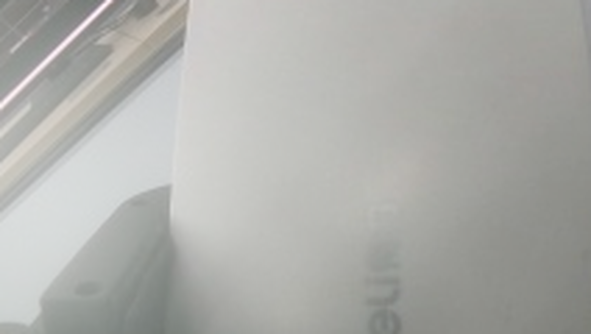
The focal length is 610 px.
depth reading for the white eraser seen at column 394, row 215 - 0.085 m
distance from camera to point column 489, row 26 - 0.091 m
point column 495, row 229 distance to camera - 0.083 m
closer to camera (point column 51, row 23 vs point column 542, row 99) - Point column 542, row 99
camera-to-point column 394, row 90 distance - 0.089 m
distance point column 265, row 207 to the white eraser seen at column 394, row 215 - 0.018 m
